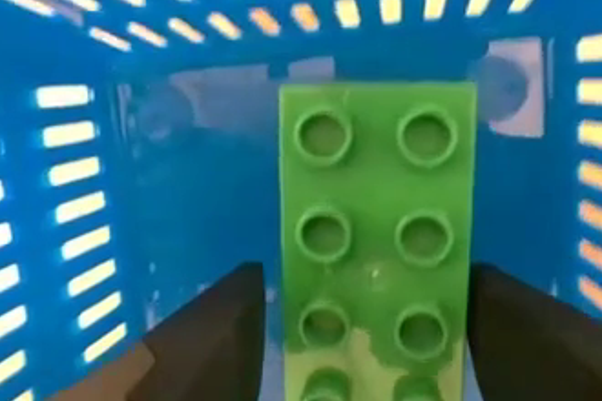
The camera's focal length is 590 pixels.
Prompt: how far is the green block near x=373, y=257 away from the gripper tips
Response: 0.010m.

